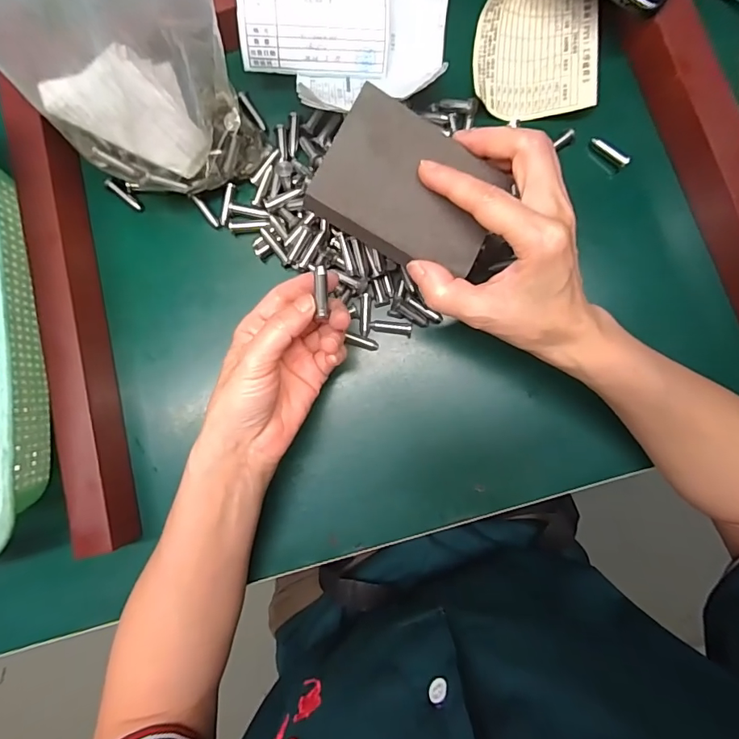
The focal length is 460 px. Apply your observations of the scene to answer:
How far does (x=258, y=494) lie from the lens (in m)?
0.295

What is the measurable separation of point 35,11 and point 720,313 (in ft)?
1.461

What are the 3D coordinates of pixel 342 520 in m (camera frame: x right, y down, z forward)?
(-0.019, 0.109, 0.334)

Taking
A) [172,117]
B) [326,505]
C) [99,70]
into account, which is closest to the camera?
[99,70]

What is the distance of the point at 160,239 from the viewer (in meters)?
0.351

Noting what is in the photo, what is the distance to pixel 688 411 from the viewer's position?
0.892ft

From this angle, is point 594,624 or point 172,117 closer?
point 594,624

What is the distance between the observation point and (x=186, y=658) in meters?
0.289

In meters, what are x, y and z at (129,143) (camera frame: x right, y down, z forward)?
(-0.147, -0.139, 0.284)

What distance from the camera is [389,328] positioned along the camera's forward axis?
337mm

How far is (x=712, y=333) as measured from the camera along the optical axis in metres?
0.346

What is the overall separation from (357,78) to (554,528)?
0.412 m

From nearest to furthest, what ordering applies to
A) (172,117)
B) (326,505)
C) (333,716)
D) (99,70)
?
(333,716), (99,70), (172,117), (326,505)

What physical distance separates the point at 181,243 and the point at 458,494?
0.277m

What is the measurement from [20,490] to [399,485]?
9.86 inches

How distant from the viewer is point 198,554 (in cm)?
28.6

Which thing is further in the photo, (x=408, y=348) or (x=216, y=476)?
(x=408, y=348)

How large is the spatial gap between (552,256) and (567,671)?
0.197 m

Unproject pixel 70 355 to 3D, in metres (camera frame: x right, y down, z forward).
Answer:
(-0.202, -0.010, 0.313)

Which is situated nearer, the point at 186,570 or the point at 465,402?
the point at 186,570

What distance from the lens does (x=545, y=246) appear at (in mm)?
228

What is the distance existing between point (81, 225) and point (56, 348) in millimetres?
97

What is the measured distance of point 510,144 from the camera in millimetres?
239
